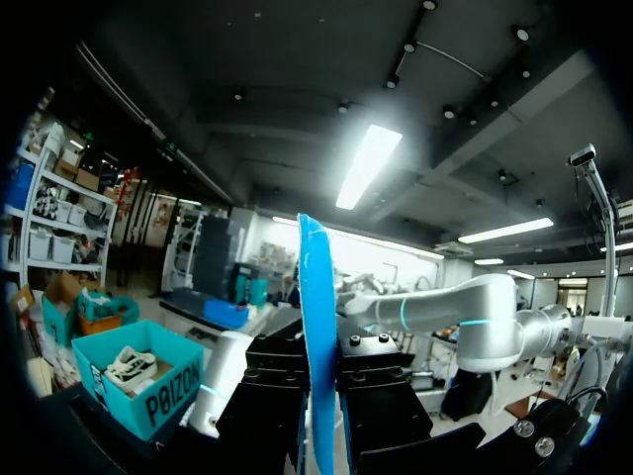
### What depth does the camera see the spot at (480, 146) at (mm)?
1308 mm

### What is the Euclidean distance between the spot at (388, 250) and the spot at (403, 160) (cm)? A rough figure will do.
269 cm

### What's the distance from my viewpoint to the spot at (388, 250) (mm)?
4656 mm

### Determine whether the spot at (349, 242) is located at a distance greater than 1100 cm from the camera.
nope

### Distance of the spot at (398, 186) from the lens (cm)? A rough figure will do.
290 cm

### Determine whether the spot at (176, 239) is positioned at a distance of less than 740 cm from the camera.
yep

